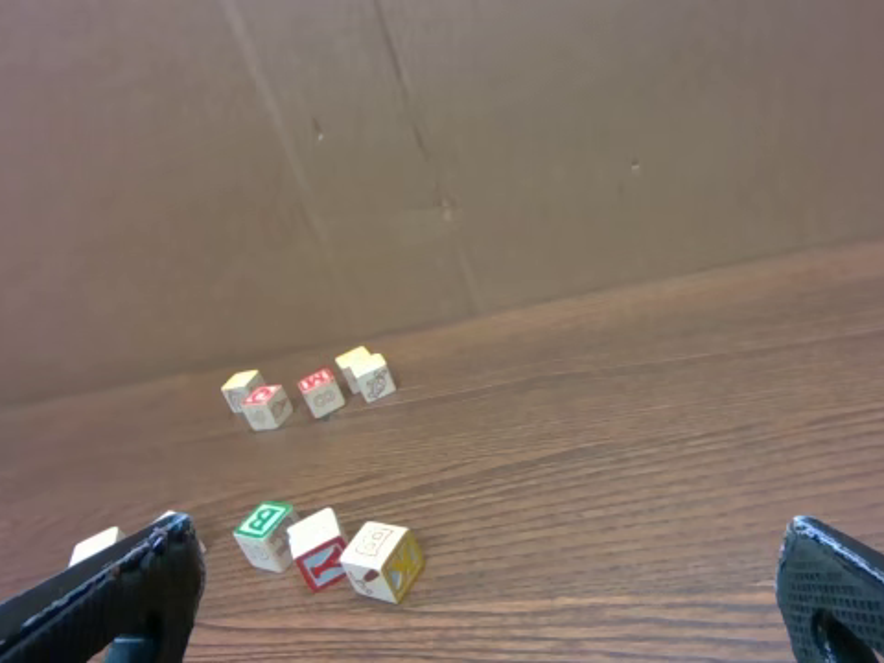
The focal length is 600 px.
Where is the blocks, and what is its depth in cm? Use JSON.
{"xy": [317, 549], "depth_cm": 34.8}
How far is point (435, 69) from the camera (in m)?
0.550
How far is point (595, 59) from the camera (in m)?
0.524
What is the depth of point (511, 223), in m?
0.606
